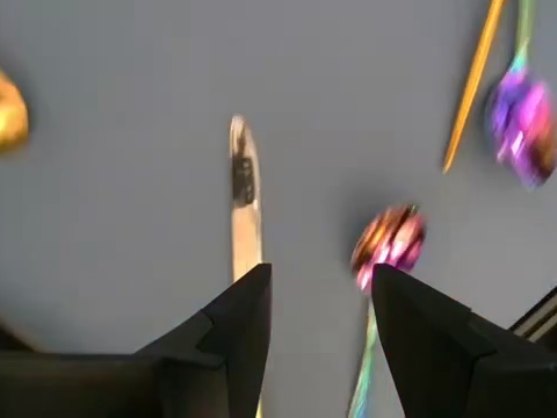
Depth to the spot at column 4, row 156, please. Approx. 20.0 cm.
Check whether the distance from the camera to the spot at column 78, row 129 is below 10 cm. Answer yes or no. No.
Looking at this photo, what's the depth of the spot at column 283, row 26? Approx. 19.6 cm.
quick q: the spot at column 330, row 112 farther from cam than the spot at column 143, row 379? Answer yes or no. Yes.
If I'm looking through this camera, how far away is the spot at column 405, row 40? Approx. 20.3 cm.
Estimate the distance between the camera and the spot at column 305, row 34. Approx. 19.8 cm.
